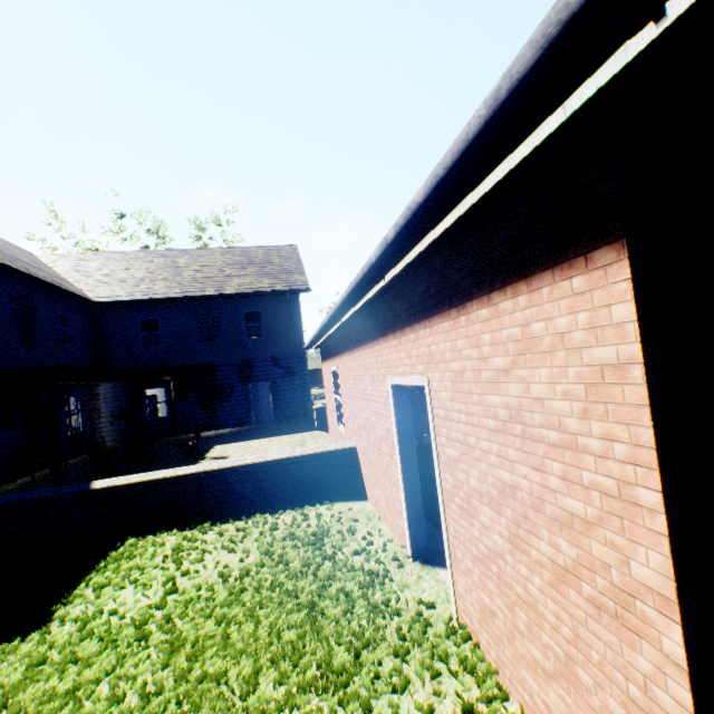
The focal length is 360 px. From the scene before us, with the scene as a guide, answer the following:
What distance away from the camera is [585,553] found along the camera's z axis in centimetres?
169

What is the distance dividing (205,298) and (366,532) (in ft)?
53.2

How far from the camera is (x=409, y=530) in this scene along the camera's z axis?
4316 mm

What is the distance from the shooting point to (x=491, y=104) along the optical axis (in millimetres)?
1333

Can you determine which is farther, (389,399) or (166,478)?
(166,478)

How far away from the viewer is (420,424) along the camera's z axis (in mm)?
11773

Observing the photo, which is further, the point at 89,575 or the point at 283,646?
the point at 89,575

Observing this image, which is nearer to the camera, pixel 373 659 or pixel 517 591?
pixel 517 591

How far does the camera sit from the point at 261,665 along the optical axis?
2846 millimetres

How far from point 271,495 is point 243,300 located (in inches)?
558

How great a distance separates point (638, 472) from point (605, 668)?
102 centimetres

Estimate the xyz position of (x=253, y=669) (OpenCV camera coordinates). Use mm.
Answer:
(-814, 2469, 2816)

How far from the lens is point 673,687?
134cm

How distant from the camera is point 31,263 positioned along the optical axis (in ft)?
52.5

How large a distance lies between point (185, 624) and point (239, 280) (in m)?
18.4

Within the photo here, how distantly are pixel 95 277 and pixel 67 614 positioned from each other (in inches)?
800

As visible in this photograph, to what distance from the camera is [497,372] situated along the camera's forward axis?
222 centimetres

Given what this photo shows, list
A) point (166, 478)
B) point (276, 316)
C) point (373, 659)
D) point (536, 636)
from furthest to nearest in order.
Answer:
point (276, 316), point (166, 478), point (373, 659), point (536, 636)

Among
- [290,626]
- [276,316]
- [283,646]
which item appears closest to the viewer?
[283,646]

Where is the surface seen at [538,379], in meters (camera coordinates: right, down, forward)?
(0.95, 0.12, 1.87)

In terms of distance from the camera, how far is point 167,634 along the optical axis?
3418mm

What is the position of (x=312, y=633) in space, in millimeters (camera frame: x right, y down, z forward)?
(-381, 2387, 3086)

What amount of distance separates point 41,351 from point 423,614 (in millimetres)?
16046
